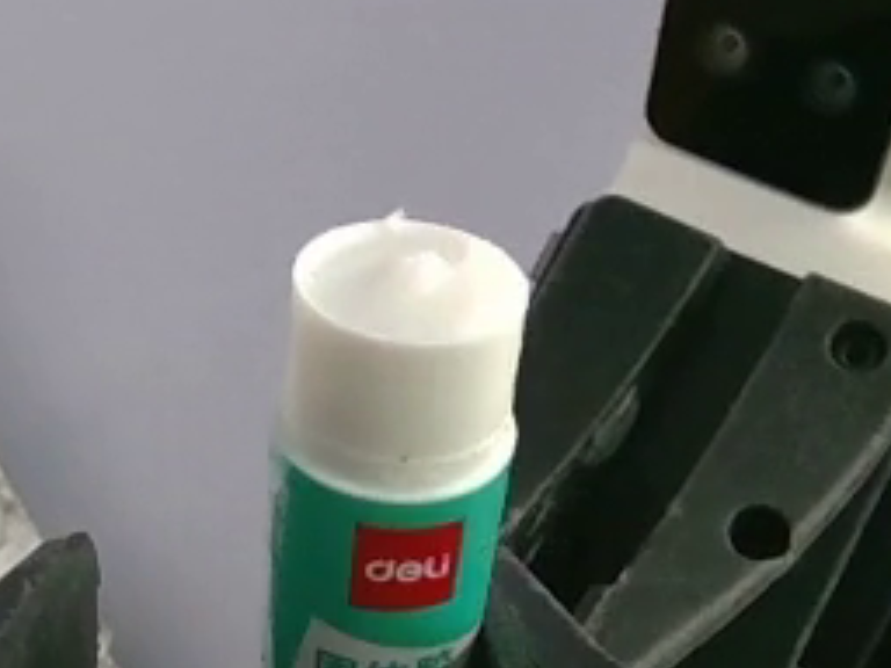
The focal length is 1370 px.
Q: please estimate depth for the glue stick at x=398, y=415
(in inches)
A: Approximately 4.0 inches.
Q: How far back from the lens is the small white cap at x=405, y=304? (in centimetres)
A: Approximately 10.0 centimetres.
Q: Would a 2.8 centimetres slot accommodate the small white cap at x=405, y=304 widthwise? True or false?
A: True.
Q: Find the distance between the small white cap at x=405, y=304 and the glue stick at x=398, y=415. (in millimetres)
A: Approximately 8 millimetres.
